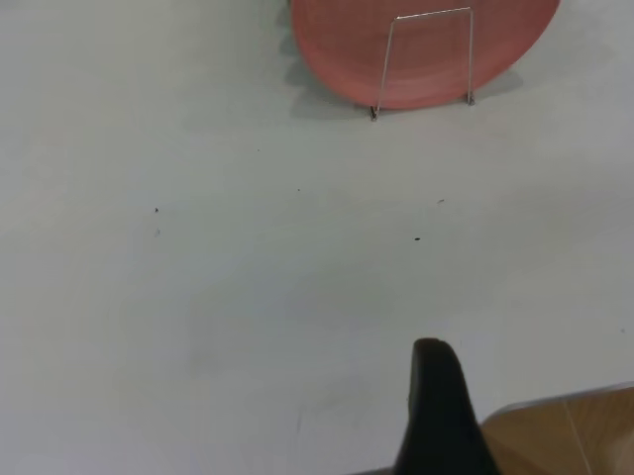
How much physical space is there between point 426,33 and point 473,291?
0.696ft

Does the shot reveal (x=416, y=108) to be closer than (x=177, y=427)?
No

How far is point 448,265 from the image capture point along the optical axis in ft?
1.519

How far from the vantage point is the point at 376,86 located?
1.701 feet

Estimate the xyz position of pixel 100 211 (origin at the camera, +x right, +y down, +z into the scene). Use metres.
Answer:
(-0.185, -0.028, 0.508)

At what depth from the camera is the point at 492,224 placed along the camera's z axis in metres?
0.477

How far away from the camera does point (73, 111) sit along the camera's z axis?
1.828ft

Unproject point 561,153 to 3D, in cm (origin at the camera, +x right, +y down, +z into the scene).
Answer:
(19.4, -7.5, 50.1)

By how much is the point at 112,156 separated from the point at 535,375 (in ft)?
1.265

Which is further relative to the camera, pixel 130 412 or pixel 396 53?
pixel 396 53

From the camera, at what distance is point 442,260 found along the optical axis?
0.465 meters

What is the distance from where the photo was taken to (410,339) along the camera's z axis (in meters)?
0.438

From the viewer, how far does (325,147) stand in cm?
52.1

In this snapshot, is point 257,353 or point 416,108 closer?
point 257,353

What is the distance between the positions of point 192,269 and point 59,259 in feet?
0.357

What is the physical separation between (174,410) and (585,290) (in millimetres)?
307

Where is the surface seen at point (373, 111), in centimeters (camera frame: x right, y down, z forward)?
(4.4, -11.8, 53.5)

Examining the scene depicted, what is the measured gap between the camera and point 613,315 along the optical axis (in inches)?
17.19

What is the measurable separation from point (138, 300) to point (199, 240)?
6.6 cm

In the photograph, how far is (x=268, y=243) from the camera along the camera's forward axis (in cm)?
48.2

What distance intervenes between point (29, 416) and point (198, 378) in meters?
0.121
